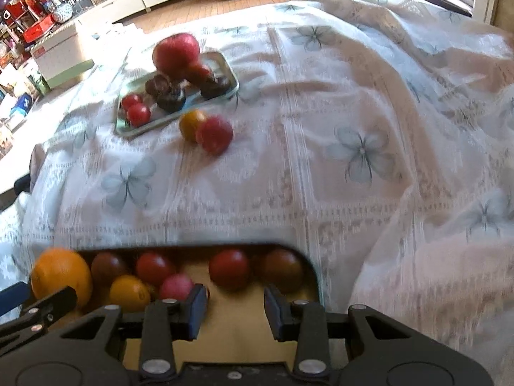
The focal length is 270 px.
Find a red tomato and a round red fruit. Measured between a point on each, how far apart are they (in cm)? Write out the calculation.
Red tomato: pixel (153, 269), depth ≈ 21.6 cm
Round red fruit: pixel (214, 134), depth ≈ 26.5 cm
Gap across the image ≈ 14.0 cm
Depth gap = 26.5 - 21.6 = 4.9 cm
Straight-line distance = √(gap across the image² + depth gap²) = √(14.0² + 4.9²) = 14.8 cm
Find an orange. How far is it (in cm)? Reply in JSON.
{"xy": [60, 267], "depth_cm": 20.2}
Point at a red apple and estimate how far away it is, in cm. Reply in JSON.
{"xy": [173, 55], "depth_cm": 32.0}
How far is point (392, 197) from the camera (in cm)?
21.3
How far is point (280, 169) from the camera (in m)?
0.250
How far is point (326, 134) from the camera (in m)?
0.255
